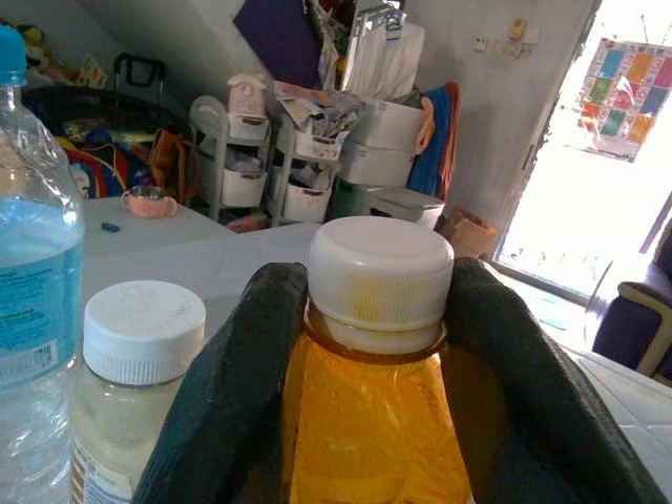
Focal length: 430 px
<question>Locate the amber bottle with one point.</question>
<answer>(372, 421)</answer>
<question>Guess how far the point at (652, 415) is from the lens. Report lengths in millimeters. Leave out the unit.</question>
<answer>440</answer>
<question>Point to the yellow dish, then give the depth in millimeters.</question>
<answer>not in the image</answer>
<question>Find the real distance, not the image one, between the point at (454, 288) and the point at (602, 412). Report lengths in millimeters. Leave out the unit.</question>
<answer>31</answer>
